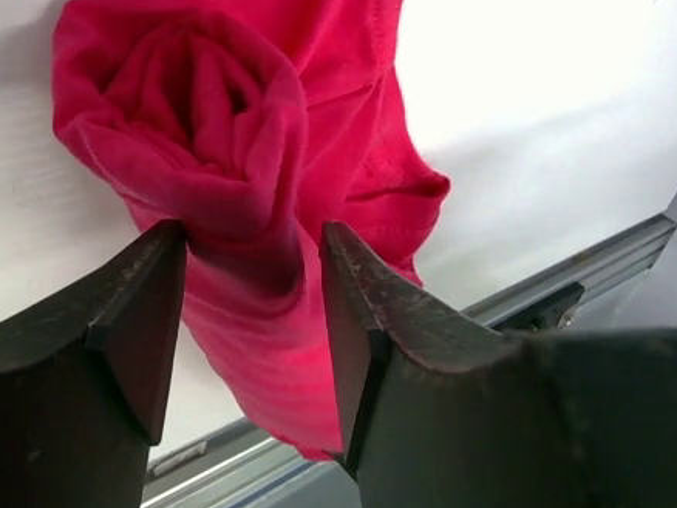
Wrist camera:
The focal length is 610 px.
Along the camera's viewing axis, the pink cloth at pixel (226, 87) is 15.7 centimeters out.
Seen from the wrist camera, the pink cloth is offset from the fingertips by 0.7 centimeters left.
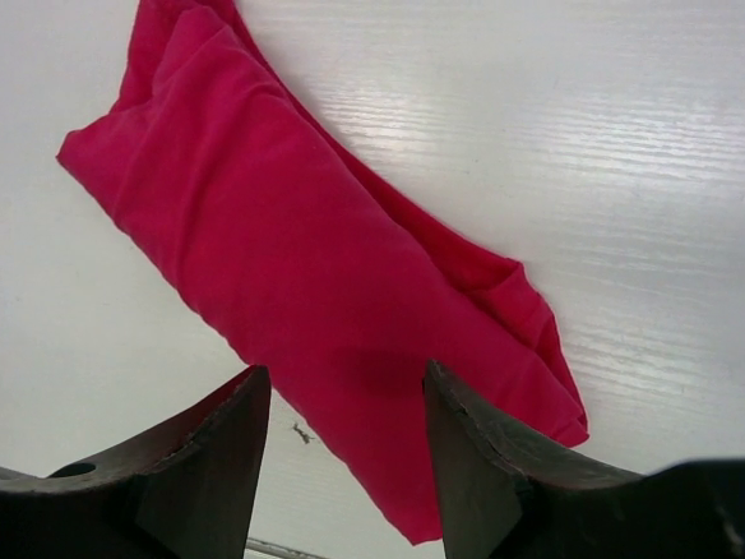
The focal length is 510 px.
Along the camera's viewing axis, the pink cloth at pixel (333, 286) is 19.2 centimeters out.
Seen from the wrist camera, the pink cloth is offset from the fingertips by 0.6 centimeters left.
